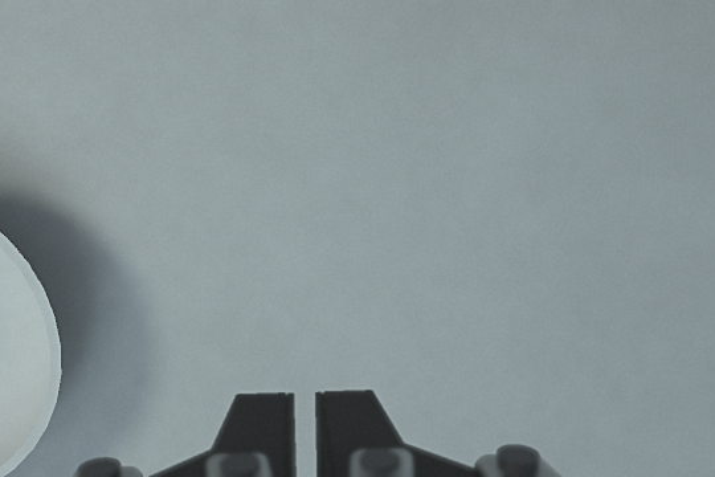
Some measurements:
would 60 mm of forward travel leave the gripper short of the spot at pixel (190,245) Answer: Yes
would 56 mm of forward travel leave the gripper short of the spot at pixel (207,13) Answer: Yes
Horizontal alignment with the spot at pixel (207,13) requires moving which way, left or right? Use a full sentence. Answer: The spot at pixel (207,13) lies to the gripper's left.
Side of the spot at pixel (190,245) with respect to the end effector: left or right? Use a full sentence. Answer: Relative to the end effector, the spot at pixel (190,245) falls on the left.
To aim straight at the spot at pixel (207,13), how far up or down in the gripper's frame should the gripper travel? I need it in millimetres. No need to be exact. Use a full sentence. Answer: According to the wrist camera, the spot at pixel (207,13) sits relative to the claw's center line at 72 mm up.
